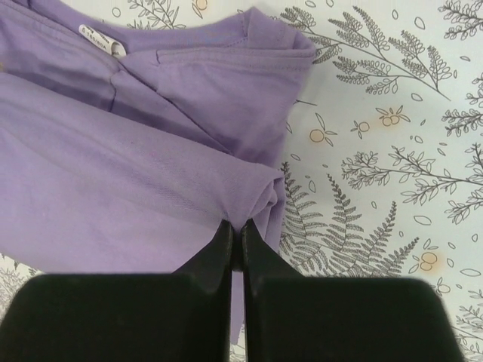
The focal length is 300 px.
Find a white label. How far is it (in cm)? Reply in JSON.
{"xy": [101, 41], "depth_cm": 19.4}
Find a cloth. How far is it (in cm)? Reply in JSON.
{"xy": [130, 154], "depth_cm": 16.4}
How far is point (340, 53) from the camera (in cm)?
16.6
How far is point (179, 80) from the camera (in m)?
0.187
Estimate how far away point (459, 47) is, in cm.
14.9
